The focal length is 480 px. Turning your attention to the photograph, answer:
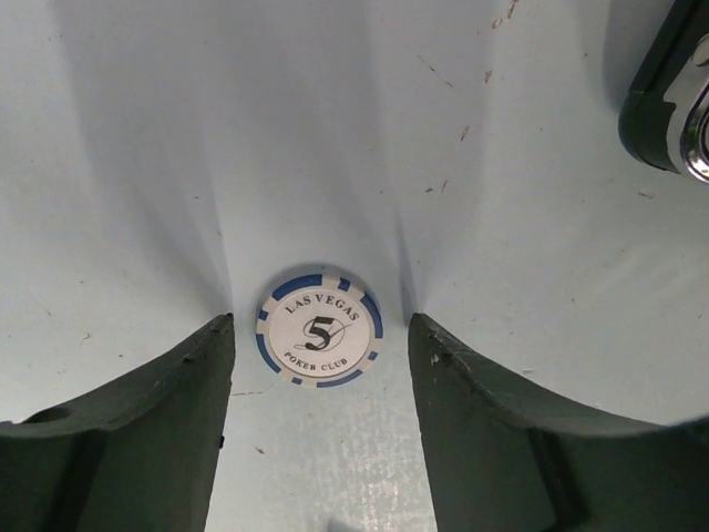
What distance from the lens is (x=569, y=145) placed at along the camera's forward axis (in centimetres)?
13.5

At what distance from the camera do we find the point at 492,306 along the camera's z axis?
153 millimetres

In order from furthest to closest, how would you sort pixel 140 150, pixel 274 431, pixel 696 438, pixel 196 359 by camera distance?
1. pixel 274 431
2. pixel 140 150
3. pixel 196 359
4. pixel 696 438

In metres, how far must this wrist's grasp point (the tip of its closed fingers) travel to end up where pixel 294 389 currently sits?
0.027

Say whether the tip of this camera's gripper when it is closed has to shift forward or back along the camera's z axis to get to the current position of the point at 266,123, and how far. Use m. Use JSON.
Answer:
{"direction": "back", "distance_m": 0.022}

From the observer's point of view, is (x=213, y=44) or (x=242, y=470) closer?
(x=213, y=44)

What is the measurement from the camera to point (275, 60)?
12.1cm

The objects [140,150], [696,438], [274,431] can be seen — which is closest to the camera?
[696,438]

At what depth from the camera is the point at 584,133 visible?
134mm

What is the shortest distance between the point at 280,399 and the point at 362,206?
0.239 feet

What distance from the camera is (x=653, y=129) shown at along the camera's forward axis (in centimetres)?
11.0

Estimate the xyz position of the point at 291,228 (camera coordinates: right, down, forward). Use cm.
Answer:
(-1.8, -1.1, 13.9)

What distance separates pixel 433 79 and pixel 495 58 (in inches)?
0.65

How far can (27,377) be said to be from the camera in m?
0.152

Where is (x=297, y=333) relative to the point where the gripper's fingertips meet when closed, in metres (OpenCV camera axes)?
(-0.007, 0.002, 0.000)

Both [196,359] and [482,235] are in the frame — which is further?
[482,235]

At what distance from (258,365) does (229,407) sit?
0.80 inches

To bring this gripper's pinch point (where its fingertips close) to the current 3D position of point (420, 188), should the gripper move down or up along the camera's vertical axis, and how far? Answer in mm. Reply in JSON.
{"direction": "up", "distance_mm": 41}

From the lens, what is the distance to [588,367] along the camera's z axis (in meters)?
0.164

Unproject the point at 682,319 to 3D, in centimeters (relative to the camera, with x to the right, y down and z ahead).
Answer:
(10.6, 1.7, 15.9)

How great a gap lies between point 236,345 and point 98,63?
90 millimetres

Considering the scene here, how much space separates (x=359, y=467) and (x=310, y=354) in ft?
0.177

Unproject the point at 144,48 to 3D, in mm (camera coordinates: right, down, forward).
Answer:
(-54, -55, 118)

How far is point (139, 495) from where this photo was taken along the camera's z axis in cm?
6.7

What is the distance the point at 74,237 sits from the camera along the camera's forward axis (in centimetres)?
13.5

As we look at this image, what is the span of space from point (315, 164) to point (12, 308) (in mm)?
105

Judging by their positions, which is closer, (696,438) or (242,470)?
(696,438)
